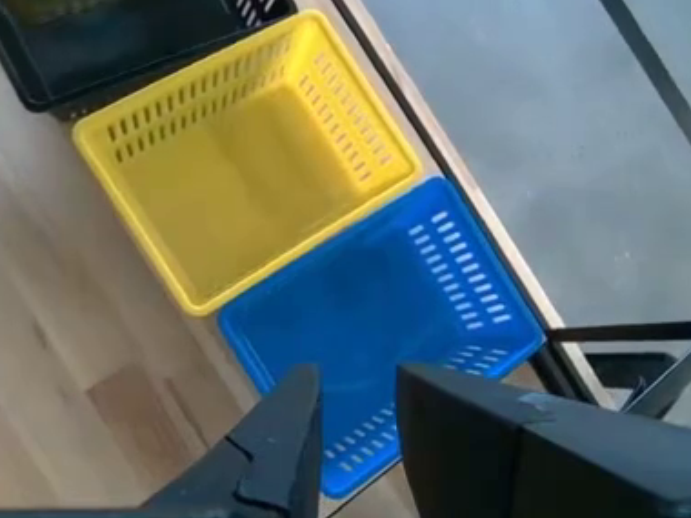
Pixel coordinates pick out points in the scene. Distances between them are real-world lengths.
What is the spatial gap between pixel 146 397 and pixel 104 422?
0.030 meters

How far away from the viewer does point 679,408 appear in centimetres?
163.7

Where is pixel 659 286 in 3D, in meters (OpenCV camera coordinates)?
(0.867, 0.078, 1.690)

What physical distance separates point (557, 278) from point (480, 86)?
0.554 metres

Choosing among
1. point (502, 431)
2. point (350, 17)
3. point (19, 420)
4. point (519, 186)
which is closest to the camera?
point (502, 431)

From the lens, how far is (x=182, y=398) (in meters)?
0.375

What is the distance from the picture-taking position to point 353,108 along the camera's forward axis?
1.186 ft

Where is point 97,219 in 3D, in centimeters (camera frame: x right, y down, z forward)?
(-16.4, -2.6, 37.9)

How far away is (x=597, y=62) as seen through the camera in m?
1.780

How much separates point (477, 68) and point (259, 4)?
137.2 cm

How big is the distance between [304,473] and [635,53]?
206.7cm

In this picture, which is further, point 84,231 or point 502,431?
point 84,231

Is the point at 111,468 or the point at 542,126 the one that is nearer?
the point at 111,468

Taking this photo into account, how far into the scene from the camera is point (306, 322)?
379 mm

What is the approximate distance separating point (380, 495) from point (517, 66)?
5.003ft

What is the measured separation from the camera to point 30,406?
34.4 centimetres

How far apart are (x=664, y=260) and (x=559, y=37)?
0.703 meters

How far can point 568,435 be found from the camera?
2.42 inches

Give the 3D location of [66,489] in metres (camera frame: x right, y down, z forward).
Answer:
(-0.171, 0.141, 0.341)

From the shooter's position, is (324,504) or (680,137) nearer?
(324,504)

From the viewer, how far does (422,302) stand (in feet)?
1.305

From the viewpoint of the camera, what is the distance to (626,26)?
184.6 cm

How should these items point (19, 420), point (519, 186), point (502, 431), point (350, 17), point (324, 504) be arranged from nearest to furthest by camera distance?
point (502, 431), point (19, 420), point (324, 504), point (350, 17), point (519, 186)
